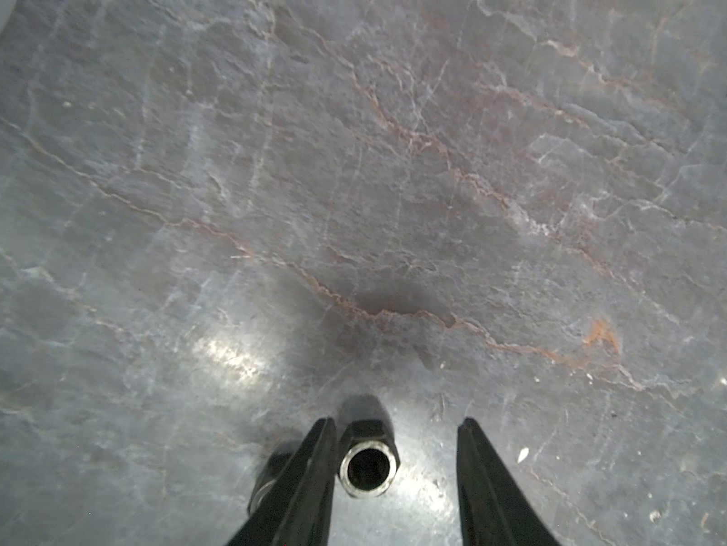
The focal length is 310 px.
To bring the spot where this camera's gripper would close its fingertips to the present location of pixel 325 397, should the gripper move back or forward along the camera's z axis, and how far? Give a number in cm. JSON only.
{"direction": "forward", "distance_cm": 2.2}

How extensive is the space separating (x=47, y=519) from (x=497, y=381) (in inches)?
6.40

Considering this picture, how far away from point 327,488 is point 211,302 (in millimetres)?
68

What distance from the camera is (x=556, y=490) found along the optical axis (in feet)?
0.423

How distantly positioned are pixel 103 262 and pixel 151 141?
39 millimetres

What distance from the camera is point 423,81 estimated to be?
0.107 metres

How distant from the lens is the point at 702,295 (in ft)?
0.409

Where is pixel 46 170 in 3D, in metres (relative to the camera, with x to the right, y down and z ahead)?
(-0.096, -0.029, 0.103)

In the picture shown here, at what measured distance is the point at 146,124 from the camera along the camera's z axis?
10.3cm

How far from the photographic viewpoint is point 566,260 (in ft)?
0.387

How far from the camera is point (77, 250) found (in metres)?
0.106

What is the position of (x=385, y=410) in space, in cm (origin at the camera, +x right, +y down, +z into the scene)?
(0.9, 4.9, 11.9)

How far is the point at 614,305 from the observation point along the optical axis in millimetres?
122

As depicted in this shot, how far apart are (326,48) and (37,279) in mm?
115

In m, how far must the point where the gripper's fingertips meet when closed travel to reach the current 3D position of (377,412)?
0.024

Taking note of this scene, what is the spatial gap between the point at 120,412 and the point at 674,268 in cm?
22.4

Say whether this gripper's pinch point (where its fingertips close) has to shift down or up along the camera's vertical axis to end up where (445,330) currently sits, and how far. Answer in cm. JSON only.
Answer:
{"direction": "up", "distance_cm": 2.7}

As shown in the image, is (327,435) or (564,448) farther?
(564,448)

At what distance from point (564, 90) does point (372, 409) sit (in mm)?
138

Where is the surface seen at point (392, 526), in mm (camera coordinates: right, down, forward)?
(12, 95, 124)

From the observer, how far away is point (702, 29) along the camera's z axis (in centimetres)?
11.2

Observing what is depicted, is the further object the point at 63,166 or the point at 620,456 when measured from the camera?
the point at 620,456

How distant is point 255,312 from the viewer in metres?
0.112

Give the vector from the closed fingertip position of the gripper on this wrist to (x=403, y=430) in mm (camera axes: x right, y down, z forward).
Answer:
(7, 9, 26)
